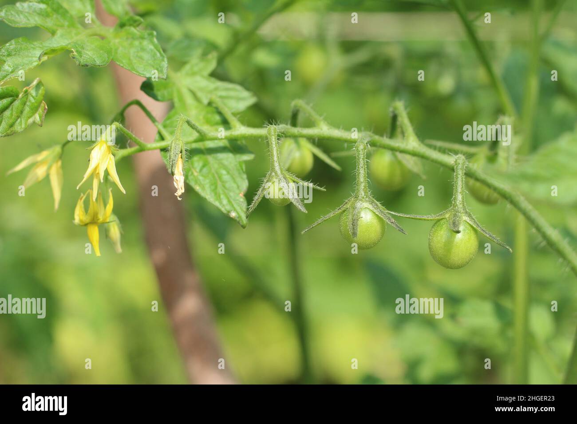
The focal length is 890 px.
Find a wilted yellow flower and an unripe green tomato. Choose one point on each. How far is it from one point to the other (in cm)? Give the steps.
Wilted yellow flower: pixel (92, 216), depth: about 25.6 cm
Unripe green tomato: pixel (453, 245), depth: about 25.9 cm
Offset across the image: about 10.4 cm
Depth offset = 25.9 - 25.6 = 0.3 cm
Distance = sqrt(offset across the image^2 + depth offset^2) = sqrt(10.4^2 + 0.3^2) = 10.4 cm
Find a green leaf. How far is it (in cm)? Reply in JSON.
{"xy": [215, 170], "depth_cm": 26.1}
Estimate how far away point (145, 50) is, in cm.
25.7
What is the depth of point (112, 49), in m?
0.26
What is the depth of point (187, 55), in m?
0.29
